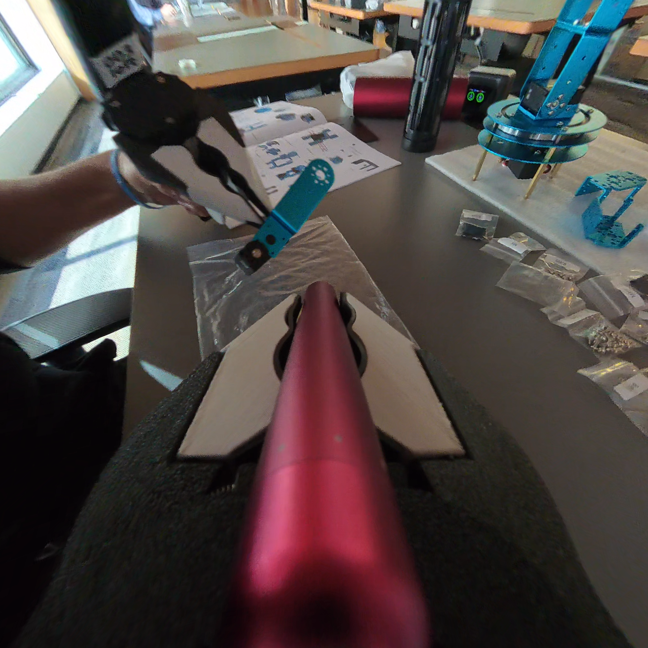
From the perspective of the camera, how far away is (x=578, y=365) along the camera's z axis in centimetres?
21.0

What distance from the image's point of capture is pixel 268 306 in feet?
0.86

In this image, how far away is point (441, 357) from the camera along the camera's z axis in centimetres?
22.0

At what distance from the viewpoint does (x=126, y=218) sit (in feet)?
5.82

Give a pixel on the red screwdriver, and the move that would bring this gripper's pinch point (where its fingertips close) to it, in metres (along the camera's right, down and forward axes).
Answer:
(319,403), offset (0.000, 0.032, -0.093)

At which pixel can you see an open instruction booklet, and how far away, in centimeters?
(315,147), 46.6 centimeters

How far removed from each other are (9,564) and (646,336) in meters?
0.49

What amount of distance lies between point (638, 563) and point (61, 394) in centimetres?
44.9

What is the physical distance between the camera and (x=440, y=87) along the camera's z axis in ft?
1.25

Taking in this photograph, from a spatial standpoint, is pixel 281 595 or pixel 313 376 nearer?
pixel 281 595

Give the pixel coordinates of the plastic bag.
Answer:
(280, 291)

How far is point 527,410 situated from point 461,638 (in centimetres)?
19.9

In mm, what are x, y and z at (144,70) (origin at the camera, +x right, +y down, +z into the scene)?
(-148, -209, 224)

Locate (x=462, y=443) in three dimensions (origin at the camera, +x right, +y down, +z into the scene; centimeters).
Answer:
(3.3, 2.9, 6.5)

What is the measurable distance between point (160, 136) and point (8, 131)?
3164 millimetres

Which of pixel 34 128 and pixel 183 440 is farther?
pixel 34 128

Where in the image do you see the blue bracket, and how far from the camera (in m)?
[298,203], 0.203 m

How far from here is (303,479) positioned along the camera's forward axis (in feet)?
0.15

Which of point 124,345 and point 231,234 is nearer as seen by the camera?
point 231,234

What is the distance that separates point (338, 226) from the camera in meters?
0.33

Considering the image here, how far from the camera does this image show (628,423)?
18.3cm
